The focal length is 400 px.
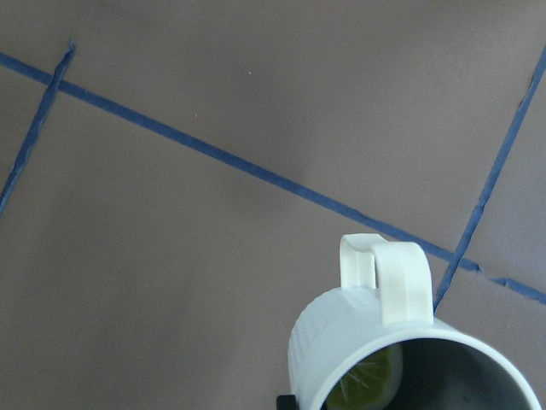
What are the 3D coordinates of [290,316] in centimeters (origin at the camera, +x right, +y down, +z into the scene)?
(1.6, 10.3, 37.3)

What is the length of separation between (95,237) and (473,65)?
0.382m

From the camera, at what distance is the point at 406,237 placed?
380 mm

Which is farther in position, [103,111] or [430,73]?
[430,73]

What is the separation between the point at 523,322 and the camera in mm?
400

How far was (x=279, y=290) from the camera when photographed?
37.0 cm

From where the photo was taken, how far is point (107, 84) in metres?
0.341

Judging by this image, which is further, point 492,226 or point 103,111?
point 492,226

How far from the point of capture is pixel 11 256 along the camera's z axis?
1.124 feet

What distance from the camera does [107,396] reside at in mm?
360

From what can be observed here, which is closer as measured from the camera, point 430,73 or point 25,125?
point 25,125

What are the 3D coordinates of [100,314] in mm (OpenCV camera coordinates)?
(-155, 96, 354)

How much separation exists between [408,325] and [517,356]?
340 millimetres

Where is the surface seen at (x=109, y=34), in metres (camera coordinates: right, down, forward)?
(-0.140, -0.147, 0.338)

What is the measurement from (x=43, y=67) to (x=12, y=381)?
0.904ft

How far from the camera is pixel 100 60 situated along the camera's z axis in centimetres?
33.9

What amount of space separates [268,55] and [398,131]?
139mm

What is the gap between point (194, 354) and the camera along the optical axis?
14.39 inches

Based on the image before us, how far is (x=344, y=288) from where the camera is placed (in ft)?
0.665

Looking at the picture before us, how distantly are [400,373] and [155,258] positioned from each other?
231 millimetres

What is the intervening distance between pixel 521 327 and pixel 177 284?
344 millimetres
